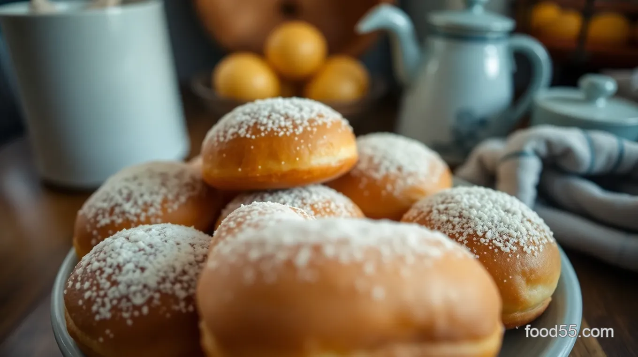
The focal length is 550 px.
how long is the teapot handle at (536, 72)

84 mm

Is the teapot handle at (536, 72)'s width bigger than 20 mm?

yes

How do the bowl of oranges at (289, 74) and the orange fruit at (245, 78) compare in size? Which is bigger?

the bowl of oranges

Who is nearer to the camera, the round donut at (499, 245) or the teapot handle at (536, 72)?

the round donut

